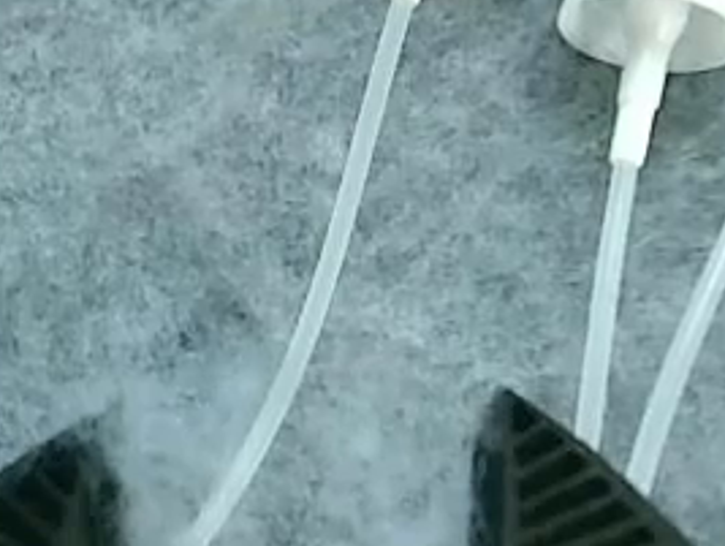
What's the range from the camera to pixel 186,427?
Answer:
16.0 cm
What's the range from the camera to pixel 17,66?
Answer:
16.5 cm
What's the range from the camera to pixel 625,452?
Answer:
16.4 cm
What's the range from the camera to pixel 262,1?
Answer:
16.9 cm
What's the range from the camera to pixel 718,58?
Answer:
16.2 cm
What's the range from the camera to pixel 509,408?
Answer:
13.4 cm
